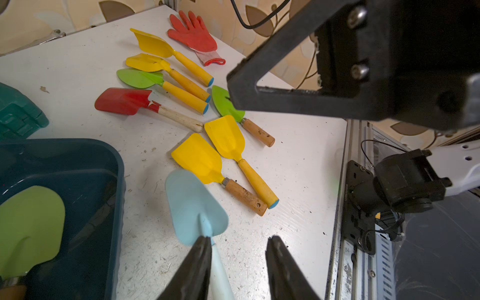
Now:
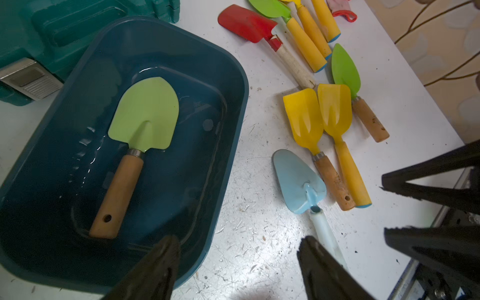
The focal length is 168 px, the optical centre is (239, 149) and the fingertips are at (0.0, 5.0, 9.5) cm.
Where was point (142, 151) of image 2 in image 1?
[22, 275]
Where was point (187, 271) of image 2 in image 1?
out of view
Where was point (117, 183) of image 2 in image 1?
out of view
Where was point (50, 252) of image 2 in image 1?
out of view
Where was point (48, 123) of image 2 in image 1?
out of view
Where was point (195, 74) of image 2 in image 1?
[76, 165]
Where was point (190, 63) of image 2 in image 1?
[64, 159]
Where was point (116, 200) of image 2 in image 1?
out of view
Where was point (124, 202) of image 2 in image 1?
out of view
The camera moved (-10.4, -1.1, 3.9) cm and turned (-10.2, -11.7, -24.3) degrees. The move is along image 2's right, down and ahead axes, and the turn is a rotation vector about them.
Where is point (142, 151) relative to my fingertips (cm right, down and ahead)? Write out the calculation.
Match in image 1: (22, 275)
Lens distortion: small
With the camera's turn undone = (22, 275) rotated by (10.2, 11.7, 24.3) degrees = (86, 149)
Parallax in x = 86 − 142 = -56 px
Pixels from centre = 86 − 239 = -153 px
Depth = (focal length × move right − pixels from centre × move ahead) ÷ parallax = (168 × (-10.4) − (-153) × 3.9) ÷ (-56) = (-1747.2 − (-596.7)) ÷ (-56) = -1150.5 ÷ (-56) = 20.5 cm
Right of the camera = (x − centre x) × depth ÷ focal length = (142 − 239) × 20.5 ÷ 168 = -11.8 cm
Down from the camera = (y − centre y) × depth ÷ focal length = (151 − 149) × 20.5 ÷ 168 = 0.2 cm
Offset = (right, down, depth) − fingertips = (-11.8, 0.2, 20.5) − (0.0, 5.0, 9.5) = (-11.8, -4.8, 11.0) cm
Between the fingers? no
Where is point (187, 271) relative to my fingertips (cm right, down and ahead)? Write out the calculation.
Match in image 1: out of view, so can't triangulate
Depth by eye ≈ 14.2 cm
Right of the camera ≈ -4.4 cm
Down from the camera ≈ 9.7 cm
Offset = (right, down, depth) − fingertips = (-4.4, 9.7, 14.2) − (0.0, 5.0, 9.5) = (-4.4, 4.7, 4.7) cm
Between the fingers? no
